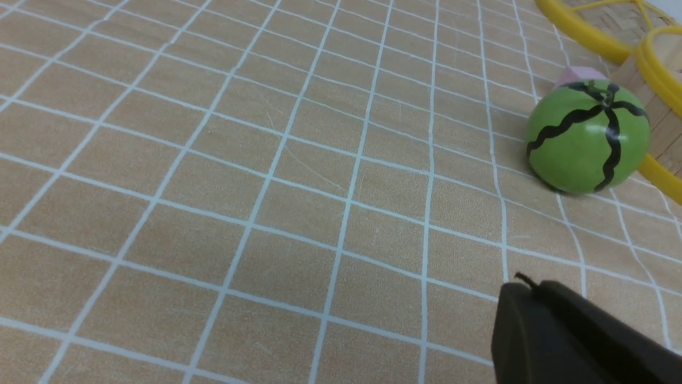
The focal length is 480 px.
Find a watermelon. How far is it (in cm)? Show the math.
Pixel: (588, 131)
Edge pixels: (587, 79), (587, 192)
Size in the image = 192 - 79 = 113 px
Physical size: about 7.3 cm
Depth = focal length * physical size / size in the image = 480 * 7.3 / 113 = 31.0 cm
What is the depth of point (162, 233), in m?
0.23
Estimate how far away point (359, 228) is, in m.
0.26
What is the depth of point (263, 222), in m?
0.25
